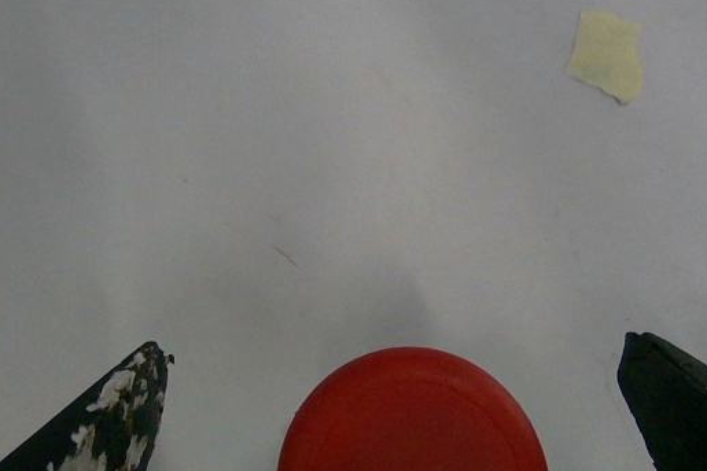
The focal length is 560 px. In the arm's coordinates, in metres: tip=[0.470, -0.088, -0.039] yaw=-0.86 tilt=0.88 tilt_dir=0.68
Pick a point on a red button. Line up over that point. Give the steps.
Red button: at (413, 455)
Where the gripper would land: (401, 359)
Error right in the picture ≈ -0.002 m
Error up in the picture ≈ -0.016 m
Picture right, in the arm's axes = (cos(yaw), sin(yaw)) = (cos(-0.86), sin(-0.86)) = (0.652, -0.758)
Picture up, in the arm's axes = (-sin(yaw), cos(yaw)) = (0.758, 0.652)
Move = error right * picture right + error up * picture up = -0.002 * (0.652, -0.758) + (-0.016) * (0.758, 0.652) = (-0.013, -0.009) m
New position = tip + move = (0.470, -0.088) + (-0.013, -0.009) = (0.457, -0.097) m
Distance to move = sqrt((-0.013)^2 + (-0.009)^2) = 0.016 m
Lined up already (within 0.02 m)? 0.016 < 0.02, so yes
